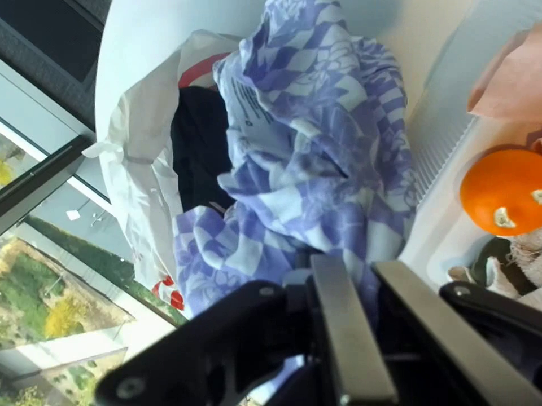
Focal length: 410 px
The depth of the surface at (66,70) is 141.7 cm.
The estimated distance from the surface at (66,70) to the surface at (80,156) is 30.0 cm.
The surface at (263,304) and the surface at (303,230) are 4.5 cm apart.
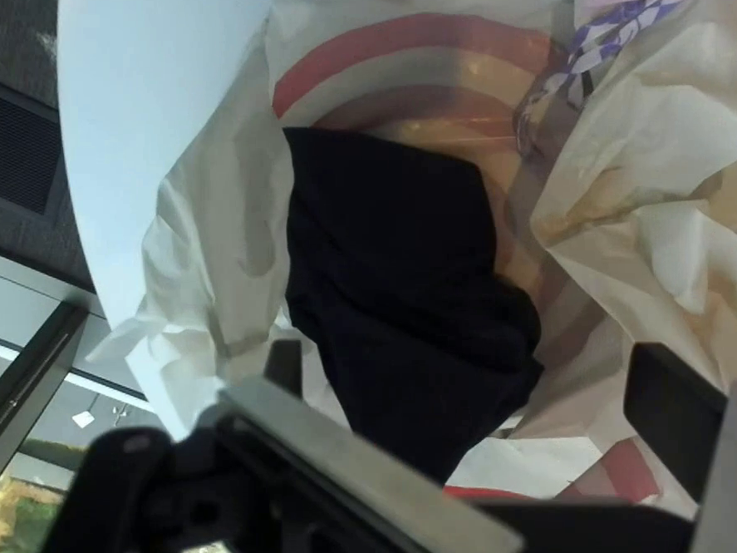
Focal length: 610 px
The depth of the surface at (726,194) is 31.6 cm.
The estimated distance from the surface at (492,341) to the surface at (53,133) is 109.9 cm.
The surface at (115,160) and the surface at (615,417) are 36.2 cm apart.
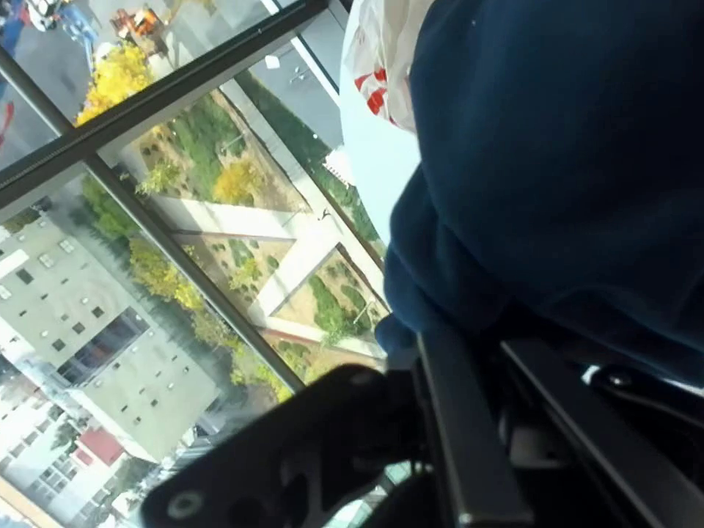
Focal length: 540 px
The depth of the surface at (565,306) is 13.8 cm.
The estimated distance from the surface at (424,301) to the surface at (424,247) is 1.5 cm.
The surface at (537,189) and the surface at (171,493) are 10.2 cm apart.
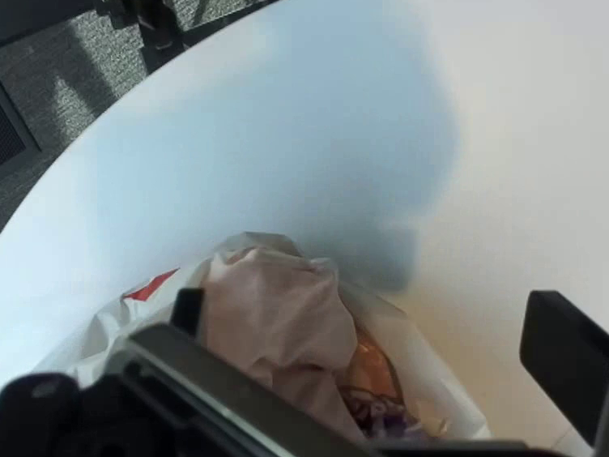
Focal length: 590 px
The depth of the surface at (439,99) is 40.4 cm.
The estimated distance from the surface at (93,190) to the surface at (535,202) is 31.2 cm.
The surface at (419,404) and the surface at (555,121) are 20.4 cm apart.
